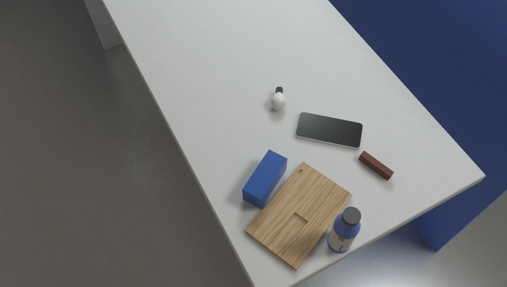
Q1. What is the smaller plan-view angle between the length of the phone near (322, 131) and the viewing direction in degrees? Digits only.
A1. 76

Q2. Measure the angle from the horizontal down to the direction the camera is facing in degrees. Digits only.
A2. 59

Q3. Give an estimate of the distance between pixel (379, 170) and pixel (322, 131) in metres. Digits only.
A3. 0.146

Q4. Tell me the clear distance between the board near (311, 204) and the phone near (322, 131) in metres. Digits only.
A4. 0.057

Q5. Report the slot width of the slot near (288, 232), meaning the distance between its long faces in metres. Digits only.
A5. 0.031

